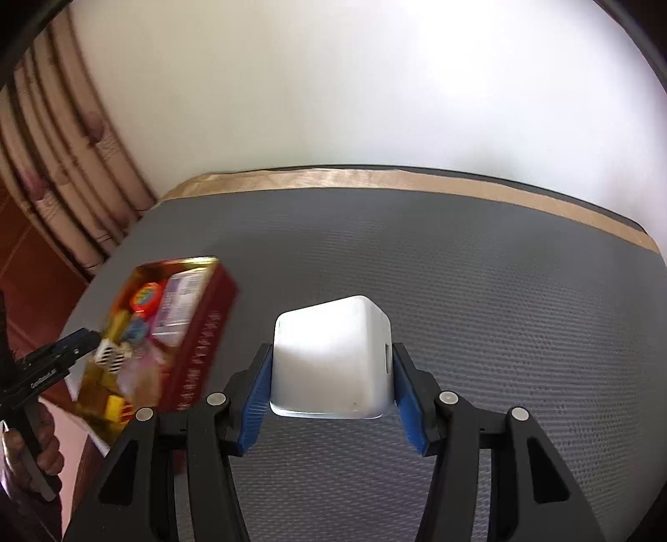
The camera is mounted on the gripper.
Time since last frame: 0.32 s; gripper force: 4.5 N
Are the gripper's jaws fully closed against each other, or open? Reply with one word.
Open
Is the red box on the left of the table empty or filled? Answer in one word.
Filled
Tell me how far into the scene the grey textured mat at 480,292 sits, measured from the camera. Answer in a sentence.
From where the picture was taken, the grey textured mat at 480,292 is about 8.3 inches away.
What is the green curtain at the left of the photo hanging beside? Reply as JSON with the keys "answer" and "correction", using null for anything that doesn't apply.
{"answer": "a pale wall", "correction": "The curtain is not green; it is beige or pinkish with dark stripes."}
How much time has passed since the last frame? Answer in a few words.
0.32 s
